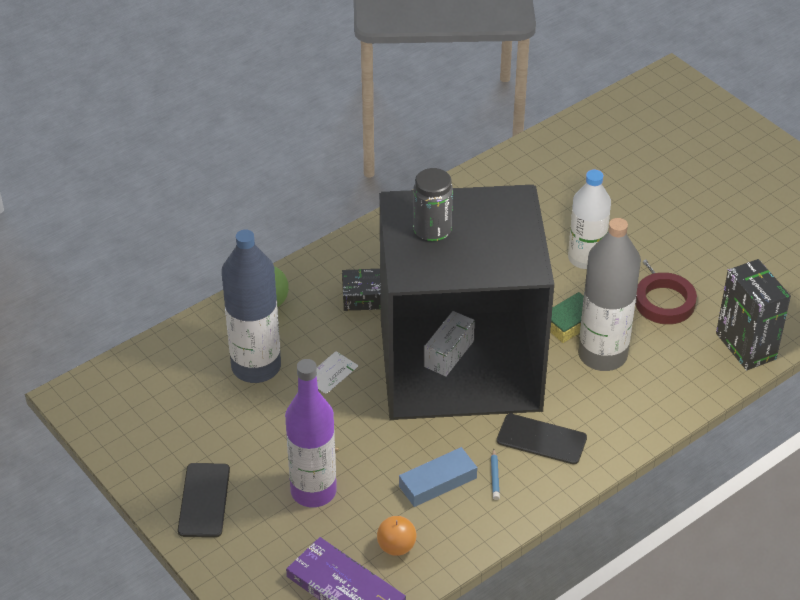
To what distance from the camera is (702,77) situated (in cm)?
364.5

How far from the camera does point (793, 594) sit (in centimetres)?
276.5

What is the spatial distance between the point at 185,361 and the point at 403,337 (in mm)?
387

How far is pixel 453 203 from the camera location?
2.919 meters

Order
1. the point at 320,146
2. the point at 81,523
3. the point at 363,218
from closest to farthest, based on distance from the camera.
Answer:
the point at 363,218
the point at 81,523
the point at 320,146

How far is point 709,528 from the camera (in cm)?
238.6

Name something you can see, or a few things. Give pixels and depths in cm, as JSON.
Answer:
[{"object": "bottle", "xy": [310, 441], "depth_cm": 274.5}, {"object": "box", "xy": [449, 343], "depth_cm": 303.4}]

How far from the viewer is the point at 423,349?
310.0 centimetres

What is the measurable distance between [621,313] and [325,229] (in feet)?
5.091

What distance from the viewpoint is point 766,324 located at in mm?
3002

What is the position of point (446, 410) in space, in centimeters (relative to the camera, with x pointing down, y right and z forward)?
(18.9, 7.9, 300.1)

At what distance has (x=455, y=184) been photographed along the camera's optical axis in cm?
341.4

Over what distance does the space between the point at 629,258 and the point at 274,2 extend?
2.424 m

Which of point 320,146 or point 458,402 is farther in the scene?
point 320,146

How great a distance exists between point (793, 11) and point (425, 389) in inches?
97.78

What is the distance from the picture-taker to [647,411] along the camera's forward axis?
3008mm

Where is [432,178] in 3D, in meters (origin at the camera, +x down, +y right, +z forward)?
(-0.193, 0.052, 2.795)

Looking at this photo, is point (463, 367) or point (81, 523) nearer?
point (463, 367)
